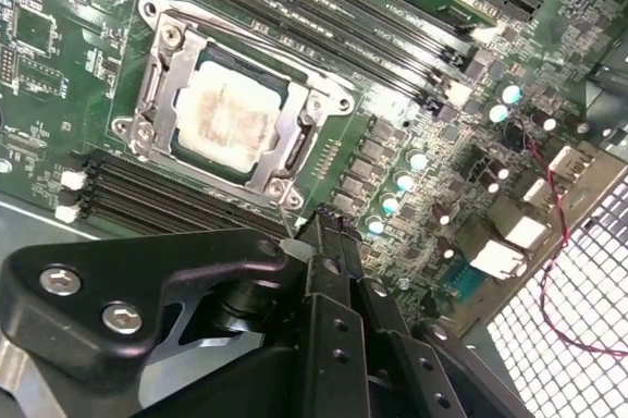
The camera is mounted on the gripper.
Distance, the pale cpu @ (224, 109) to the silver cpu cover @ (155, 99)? 33 millimetres.
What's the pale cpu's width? 46 millimetres.
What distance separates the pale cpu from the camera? 198 millimetres.
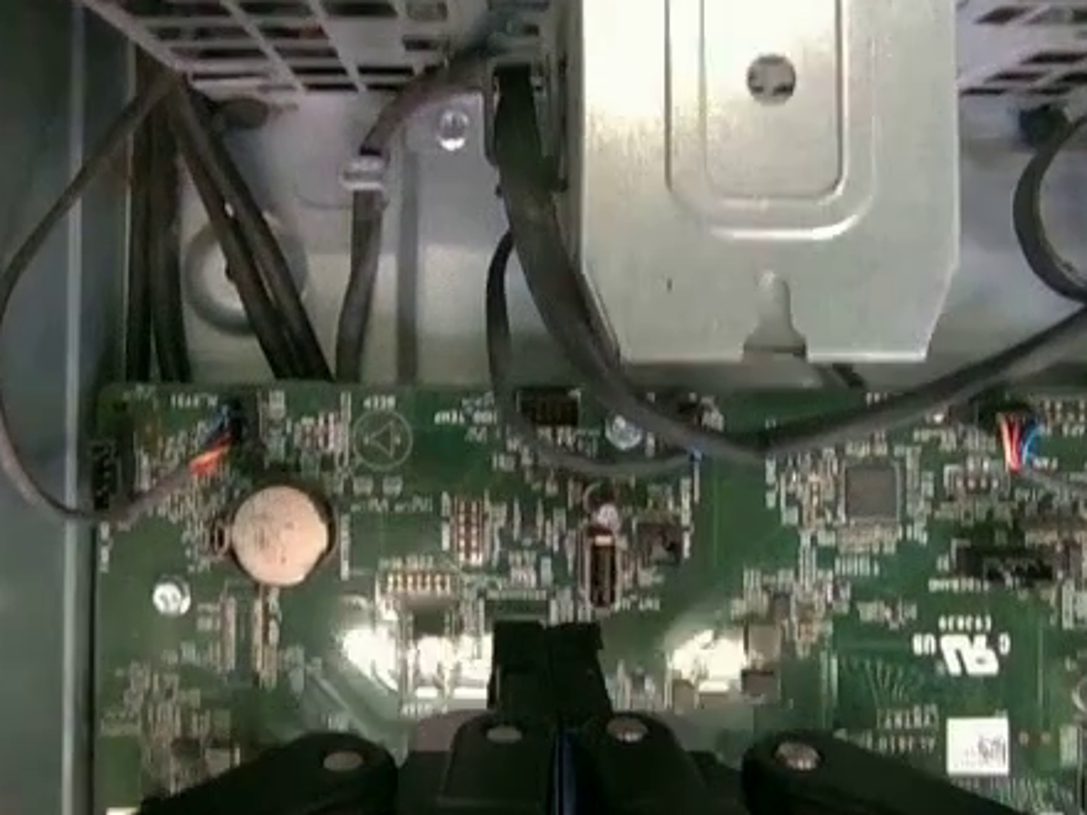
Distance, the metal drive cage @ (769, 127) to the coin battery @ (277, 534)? 128 millimetres.
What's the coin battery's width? 20 millimetres.
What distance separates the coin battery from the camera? 198 millimetres.
